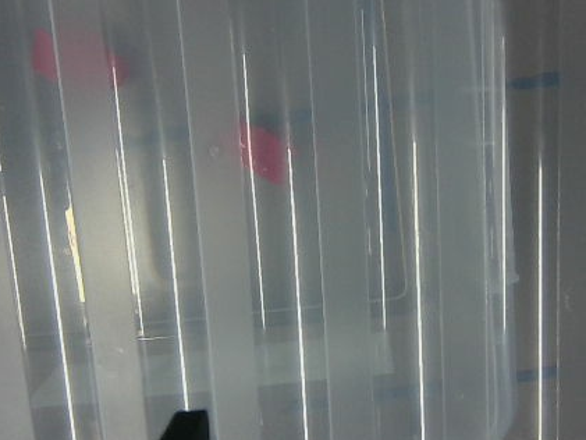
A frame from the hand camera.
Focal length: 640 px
Camera-to-point at (563,305) range?
0.511 metres.
Guess how far the point at (507,100) is from the lens.
0.478 metres.
Depth estimate for the point at (529,219), please.
0.498 metres.
Under 1.1 metres from the camera, the point at (507,91)? (Y/N)
Y.
What's the camera's distance to the point at (583,96)?
0.472 metres.
